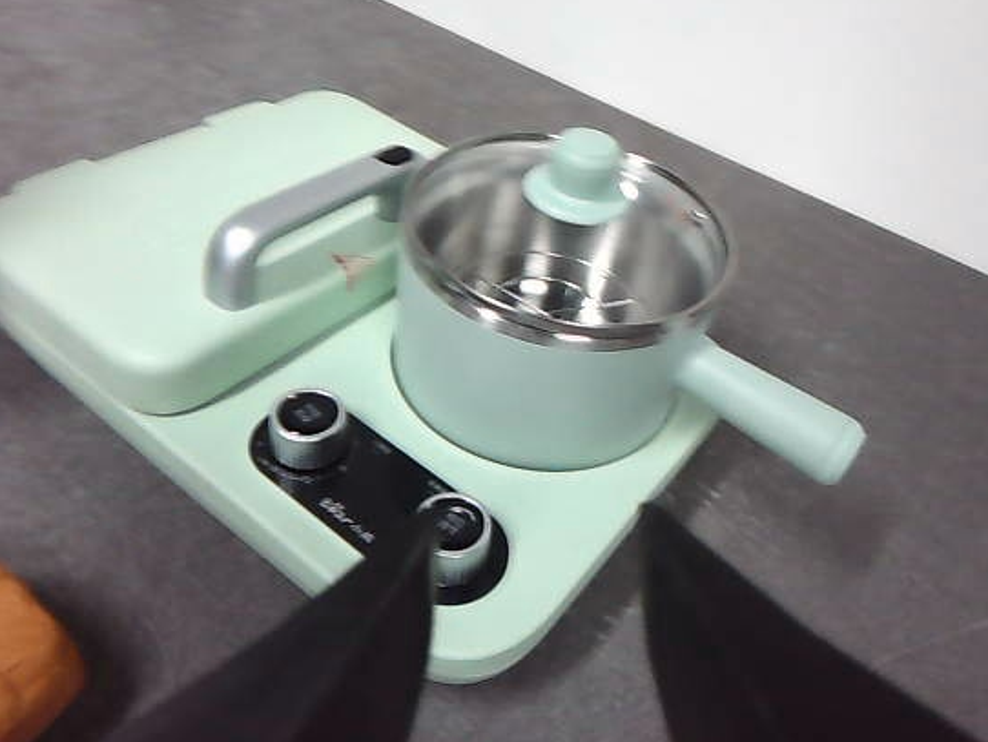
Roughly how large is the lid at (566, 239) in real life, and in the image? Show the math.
Actual size ≈ 15.4 cm
Edges: (405, 239), (728, 239)
Size in the image = 728 − 405 = 323 px
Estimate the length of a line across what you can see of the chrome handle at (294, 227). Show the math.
Actual size ≈ 13.3 cm
Edges: (204, 282), (419, 153)
Size in the image = √((419 − 204)² + (282 − 153)²) = 251 px
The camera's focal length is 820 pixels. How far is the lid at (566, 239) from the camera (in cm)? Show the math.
Distance from the camera = focal length × actual size / size in the image = 820 × 15.4 / 323 = 39.1 cm
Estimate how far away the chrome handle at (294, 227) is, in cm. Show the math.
Distance from the camera = focal length × actual size / size in the image = 820 × 13.3 / 251 = 43.5 cm
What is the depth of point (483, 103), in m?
0.780
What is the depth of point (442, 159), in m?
0.402
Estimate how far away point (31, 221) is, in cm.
41.2
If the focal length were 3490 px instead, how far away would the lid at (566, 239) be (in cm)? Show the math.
Distance from the camera = focal length × actual size / size in the image = 3490 × 15.4 / 323 = 166.4 cm
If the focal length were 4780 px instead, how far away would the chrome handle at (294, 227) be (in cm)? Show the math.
Distance from the camera = focal length × actual size / size in the image = 4780 × 13.3 / 251 = 253.3 cm
